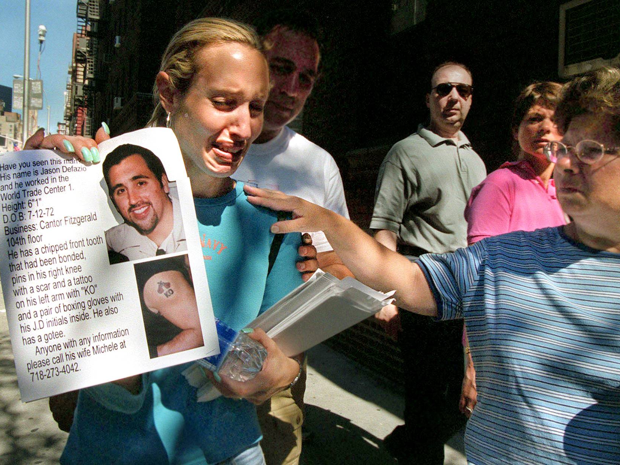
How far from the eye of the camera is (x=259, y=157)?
212 cm

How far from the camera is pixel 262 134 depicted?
2142 millimetres

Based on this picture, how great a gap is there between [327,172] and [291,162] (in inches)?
7.4

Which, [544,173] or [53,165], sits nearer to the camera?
[53,165]

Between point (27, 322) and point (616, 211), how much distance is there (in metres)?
1.35

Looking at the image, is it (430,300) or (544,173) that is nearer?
(430,300)

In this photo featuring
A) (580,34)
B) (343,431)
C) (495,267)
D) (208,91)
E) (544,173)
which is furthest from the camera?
(343,431)

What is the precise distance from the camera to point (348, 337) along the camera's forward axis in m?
5.28

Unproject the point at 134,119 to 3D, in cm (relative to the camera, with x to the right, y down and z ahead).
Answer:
(-548, -354, 1596)

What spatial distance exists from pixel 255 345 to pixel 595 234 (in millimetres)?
906

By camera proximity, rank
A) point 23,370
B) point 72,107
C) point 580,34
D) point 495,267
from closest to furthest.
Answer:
point 23,370
point 495,267
point 580,34
point 72,107

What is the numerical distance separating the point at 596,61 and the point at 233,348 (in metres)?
2.75

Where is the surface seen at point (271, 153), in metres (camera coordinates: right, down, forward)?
(-0.16, -0.33, 2.14)

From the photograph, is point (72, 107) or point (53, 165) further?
point (72, 107)

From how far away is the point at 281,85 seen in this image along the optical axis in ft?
6.90

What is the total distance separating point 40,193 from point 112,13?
2847 centimetres

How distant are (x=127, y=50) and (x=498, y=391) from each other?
21427mm

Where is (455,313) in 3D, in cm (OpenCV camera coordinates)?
(43, 24, 152)

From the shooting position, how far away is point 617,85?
1311 mm

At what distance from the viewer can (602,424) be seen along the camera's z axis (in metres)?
1.20

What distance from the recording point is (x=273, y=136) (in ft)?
7.09

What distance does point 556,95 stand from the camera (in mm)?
2099

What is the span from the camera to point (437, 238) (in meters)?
2.59
